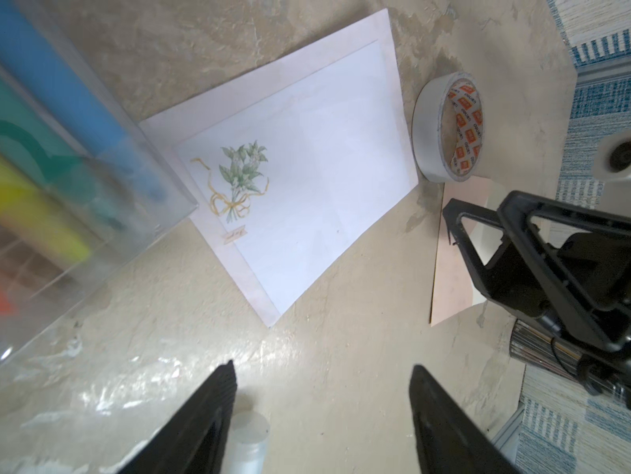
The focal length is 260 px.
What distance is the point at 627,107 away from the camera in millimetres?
532

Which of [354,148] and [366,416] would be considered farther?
[366,416]

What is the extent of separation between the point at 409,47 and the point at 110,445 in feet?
1.019

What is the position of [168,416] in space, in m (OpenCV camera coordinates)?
(-0.078, 0.089, 0.145)

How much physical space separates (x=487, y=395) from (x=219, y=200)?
1.804 feet

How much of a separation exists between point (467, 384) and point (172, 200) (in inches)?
18.00

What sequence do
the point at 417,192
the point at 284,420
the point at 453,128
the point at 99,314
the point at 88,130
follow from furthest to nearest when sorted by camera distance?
the point at 453,128
the point at 417,192
the point at 284,420
the point at 99,314
the point at 88,130

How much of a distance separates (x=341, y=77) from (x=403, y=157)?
87 millimetres

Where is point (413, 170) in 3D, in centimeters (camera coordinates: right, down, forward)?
(9.1, -5.7, 24.1)

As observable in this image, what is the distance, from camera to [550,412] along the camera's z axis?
0.613m

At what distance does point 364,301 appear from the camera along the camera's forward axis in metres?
0.227

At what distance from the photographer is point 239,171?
0.147 m

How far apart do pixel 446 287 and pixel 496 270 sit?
10.0cm

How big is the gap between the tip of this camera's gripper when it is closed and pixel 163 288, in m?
0.089

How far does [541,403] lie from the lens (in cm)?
62.6

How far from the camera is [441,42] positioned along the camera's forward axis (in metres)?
0.241

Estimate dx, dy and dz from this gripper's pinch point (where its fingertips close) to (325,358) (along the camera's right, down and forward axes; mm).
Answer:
(7, 40, 113)

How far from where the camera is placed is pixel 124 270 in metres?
0.123

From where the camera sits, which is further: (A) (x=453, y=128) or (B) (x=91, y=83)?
(A) (x=453, y=128)

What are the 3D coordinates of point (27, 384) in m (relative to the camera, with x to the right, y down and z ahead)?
(-0.116, 0.056, 0.110)

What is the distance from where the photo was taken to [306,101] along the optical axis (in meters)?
0.165

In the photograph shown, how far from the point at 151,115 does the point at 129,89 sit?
0.011m

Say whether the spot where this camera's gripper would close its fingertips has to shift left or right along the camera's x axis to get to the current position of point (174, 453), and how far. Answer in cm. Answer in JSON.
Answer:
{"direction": "left", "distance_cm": 3.3}

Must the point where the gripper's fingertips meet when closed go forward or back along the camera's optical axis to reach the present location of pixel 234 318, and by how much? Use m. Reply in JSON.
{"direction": "forward", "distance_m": 0.063}

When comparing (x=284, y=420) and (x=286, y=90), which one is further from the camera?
(x=284, y=420)

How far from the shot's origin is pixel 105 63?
108mm

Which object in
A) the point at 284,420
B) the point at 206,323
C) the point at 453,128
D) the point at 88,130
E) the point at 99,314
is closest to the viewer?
the point at 88,130
